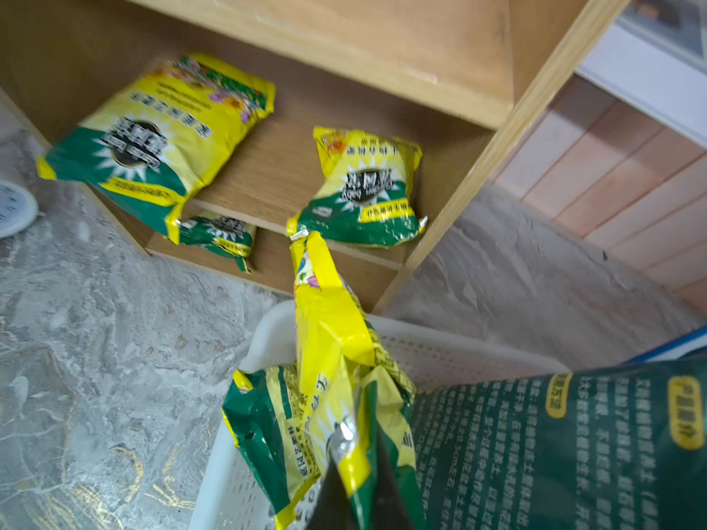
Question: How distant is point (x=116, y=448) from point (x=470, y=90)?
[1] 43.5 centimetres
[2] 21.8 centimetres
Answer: 1

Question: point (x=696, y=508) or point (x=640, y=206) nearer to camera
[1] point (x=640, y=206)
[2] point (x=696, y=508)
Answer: 2

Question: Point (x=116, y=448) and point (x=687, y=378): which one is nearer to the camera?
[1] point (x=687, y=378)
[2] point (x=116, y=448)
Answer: 1

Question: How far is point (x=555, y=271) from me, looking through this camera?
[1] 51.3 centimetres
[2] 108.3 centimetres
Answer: 1

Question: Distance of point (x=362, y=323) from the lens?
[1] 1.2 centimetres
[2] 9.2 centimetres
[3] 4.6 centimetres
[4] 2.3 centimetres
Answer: 2

